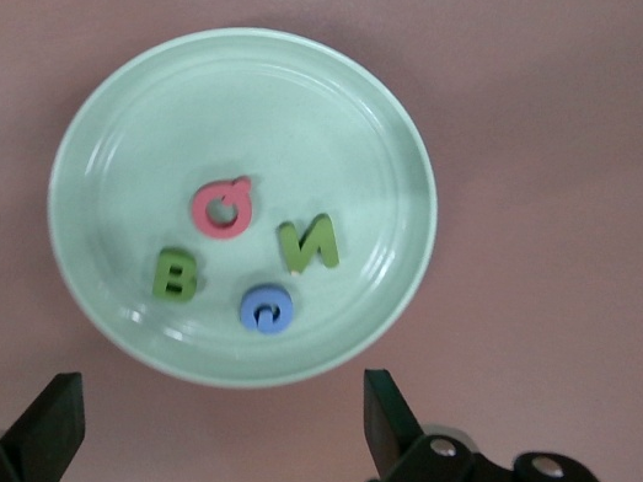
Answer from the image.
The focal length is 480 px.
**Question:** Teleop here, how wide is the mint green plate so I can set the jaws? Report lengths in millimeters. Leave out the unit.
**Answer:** 195

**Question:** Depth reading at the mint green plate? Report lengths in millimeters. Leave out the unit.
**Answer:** 237

